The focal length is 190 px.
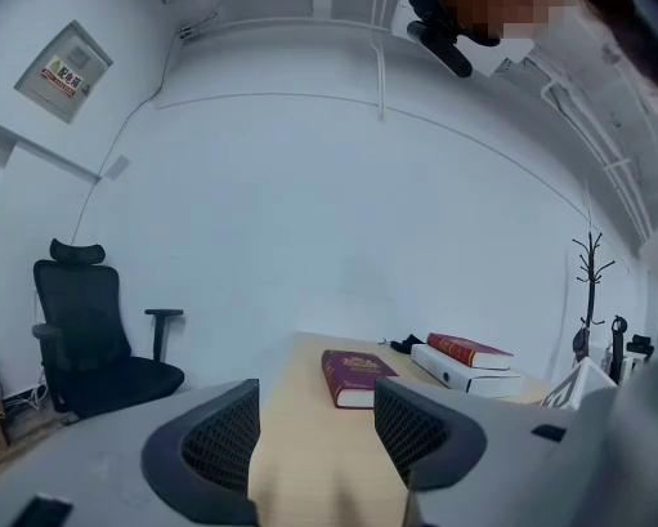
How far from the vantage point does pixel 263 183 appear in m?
0.926

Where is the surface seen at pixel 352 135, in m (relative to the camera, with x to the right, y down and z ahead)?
(0.132, -0.707, 0.992)

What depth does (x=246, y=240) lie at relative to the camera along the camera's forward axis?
0.887 metres

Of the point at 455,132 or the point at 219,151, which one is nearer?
the point at 219,151

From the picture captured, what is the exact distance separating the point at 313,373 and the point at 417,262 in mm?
747

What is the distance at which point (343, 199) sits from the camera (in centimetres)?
94.3

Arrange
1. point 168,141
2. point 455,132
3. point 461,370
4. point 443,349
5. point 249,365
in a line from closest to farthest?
point 461,370 → point 443,349 → point 249,365 → point 168,141 → point 455,132

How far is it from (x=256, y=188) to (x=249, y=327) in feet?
2.253

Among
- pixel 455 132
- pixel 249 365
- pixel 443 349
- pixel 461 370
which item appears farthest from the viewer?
pixel 455 132

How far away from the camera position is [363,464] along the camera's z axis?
0.170 meters

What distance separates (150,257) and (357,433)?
123.3cm

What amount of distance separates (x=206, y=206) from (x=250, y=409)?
42.44 inches

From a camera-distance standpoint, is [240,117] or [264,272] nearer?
[264,272]

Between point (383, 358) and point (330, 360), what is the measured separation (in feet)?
0.992

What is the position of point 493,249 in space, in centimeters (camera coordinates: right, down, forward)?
(98.3, -10.7, 98.2)

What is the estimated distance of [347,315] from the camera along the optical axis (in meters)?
0.883

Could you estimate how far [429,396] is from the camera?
61 millimetres

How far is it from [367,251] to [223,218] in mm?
728

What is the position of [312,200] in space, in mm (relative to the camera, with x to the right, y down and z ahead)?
(-79, -308, 931)

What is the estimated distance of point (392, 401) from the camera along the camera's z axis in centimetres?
7.3

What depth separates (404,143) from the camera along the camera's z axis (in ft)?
3.319

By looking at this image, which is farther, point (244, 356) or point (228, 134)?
point (228, 134)

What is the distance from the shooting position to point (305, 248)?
0.903 m
